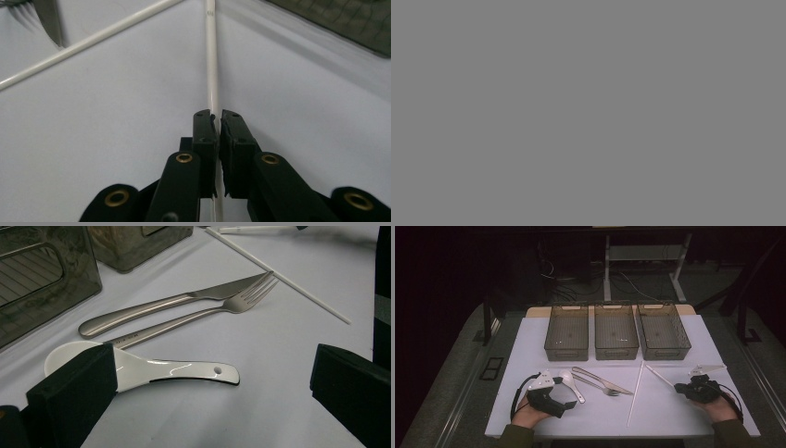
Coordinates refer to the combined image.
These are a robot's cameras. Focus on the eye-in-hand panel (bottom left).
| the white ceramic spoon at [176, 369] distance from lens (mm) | 157 |
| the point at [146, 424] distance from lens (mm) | 132 |
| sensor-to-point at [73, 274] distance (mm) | 175 |
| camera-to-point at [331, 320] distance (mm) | 219 |
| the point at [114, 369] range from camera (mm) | 80 |
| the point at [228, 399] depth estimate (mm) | 148 |
